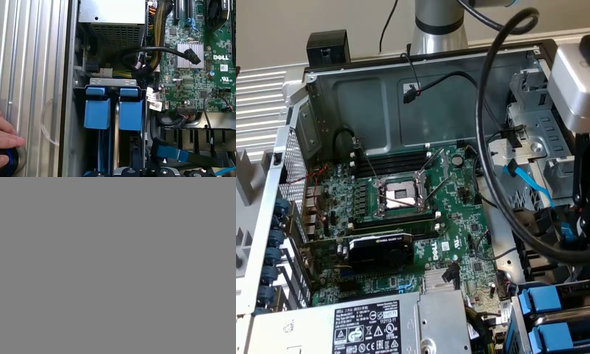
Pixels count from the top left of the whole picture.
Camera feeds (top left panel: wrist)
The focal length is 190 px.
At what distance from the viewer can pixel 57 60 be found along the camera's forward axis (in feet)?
1.17

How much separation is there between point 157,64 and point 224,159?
0.475 ft

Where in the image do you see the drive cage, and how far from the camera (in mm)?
[113,81], 182 mm

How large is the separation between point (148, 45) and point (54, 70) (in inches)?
6.92

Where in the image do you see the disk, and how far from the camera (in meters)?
(131,109), 0.179 meters

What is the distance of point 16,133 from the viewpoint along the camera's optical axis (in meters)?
0.34

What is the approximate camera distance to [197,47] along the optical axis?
0.31m

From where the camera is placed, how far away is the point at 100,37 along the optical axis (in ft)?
0.71

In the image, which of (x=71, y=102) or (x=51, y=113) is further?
(x=51, y=113)

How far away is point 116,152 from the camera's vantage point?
183mm

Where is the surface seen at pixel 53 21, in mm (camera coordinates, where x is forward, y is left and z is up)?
(363, 122, 127)

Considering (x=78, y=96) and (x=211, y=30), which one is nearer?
(x=78, y=96)

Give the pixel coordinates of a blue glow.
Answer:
(10, 160)

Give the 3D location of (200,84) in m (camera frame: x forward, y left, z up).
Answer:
(0.312, -0.139, 0.006)

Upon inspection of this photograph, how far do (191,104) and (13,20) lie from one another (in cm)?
36.3

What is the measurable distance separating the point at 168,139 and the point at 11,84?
295 mm

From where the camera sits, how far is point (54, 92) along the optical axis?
0.35 meters

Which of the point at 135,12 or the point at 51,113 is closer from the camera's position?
the point at 135,12

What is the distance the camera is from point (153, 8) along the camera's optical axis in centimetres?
29.3

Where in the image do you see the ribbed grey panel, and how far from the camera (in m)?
(24, 63), 0.360 m

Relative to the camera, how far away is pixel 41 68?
0.36m
